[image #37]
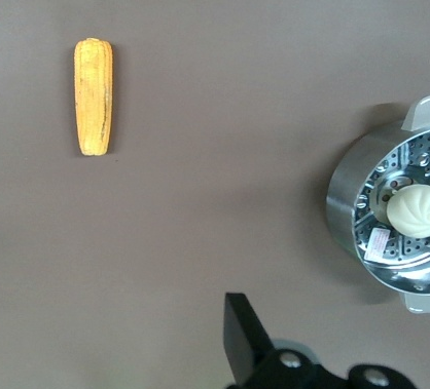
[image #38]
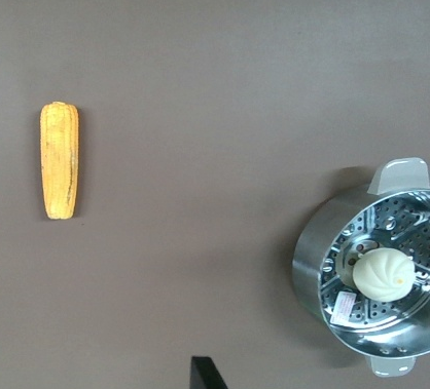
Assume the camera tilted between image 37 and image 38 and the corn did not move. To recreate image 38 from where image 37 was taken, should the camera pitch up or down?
Up

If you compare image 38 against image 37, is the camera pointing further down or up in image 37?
Down

